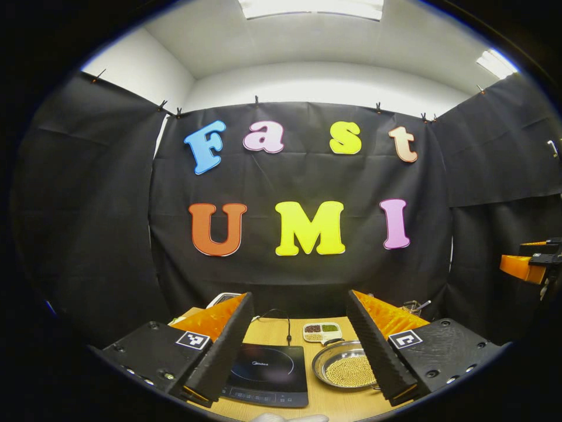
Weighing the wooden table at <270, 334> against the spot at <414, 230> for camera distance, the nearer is the wooden table at <270, 334>.
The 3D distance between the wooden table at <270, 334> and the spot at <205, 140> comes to one thousand one hundred seventy-one millimetres.
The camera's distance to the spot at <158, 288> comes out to eight hundred millimetres.
